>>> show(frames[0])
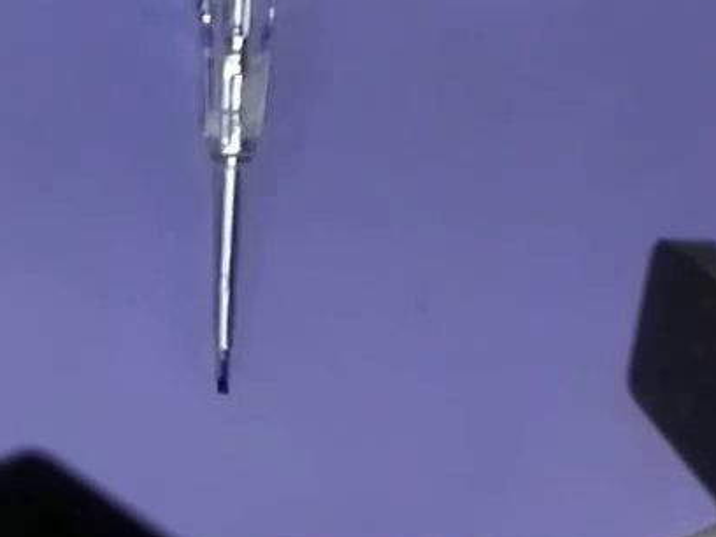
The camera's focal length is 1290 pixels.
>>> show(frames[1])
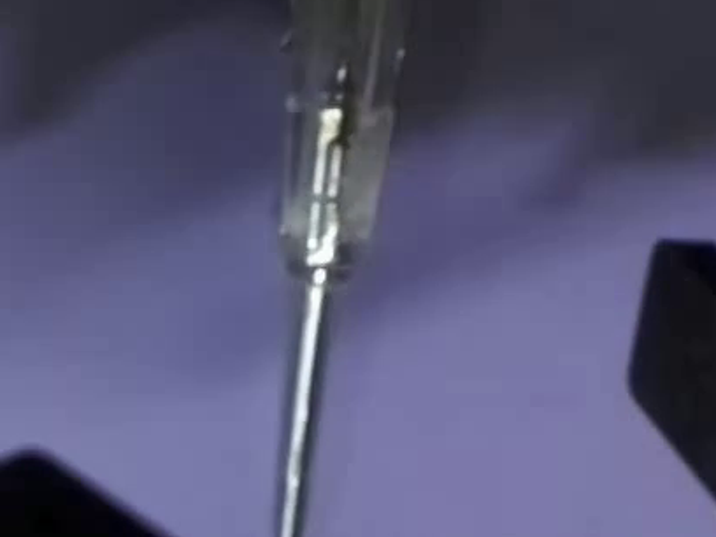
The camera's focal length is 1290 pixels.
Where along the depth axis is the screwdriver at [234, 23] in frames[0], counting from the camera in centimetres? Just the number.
28.8

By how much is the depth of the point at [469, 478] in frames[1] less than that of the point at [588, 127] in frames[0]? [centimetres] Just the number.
9.8

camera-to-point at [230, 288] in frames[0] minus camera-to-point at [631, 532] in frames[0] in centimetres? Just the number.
-6.2

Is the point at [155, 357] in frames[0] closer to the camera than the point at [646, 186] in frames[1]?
No.

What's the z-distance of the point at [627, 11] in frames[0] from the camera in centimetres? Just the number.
31.3

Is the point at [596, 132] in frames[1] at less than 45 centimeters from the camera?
Yes.

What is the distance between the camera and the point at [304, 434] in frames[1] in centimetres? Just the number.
21.3

